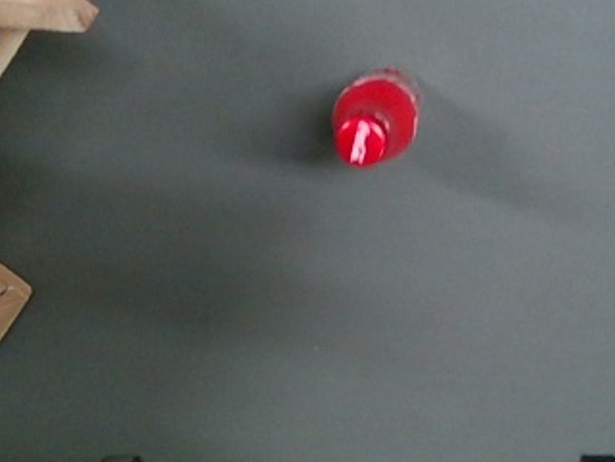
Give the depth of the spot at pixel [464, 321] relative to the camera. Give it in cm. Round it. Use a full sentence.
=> Along the camera's viewing axis, the spot at pixel [464, 321] is 60 centimeters out.
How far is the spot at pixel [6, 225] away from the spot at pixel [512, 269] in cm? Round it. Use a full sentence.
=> From the spot at pixel [6, 225] to the spot at pixel [512, 269] it is 42 centimeters.
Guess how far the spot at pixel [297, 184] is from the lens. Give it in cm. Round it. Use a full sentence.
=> The depth of the spot at pixel [297, 184] is 59 centimeters.
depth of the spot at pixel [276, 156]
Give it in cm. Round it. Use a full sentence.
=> The spot at pixel [276, 156] sits 59 centimeters from the camera.
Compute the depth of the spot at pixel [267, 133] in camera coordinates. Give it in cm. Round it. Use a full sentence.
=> From where the picture was taken, the spot at pixel [267, 133] is about 59 centimeters away.
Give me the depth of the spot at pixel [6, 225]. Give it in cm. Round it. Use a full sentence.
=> From where the picture was taken, the spot at pixel [6, 225] is about 65 centimeters away.
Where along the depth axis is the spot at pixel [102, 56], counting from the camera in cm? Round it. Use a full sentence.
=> The spot at pixel [102, 56] lies at roughly 59 centimeters from the camera.
